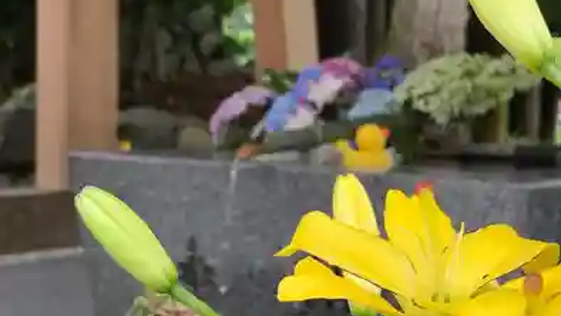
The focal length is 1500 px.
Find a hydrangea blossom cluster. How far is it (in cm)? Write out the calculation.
Location: (315, 94)
Edges: (211, 118), (403, 73)
Span in the image = sqrt((403 - 211)^2 + (118 - 73)^2) = 197 px
True span ≈ 51.8 cm
Depth = focal length * true span / span in the image = 1500 * 51.8 / 197 = 394.4 cm
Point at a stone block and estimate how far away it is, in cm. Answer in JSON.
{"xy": [268, 221], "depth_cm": 342.7}
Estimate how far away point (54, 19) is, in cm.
420.5
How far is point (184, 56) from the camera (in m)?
6.00
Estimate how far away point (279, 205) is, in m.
3.41
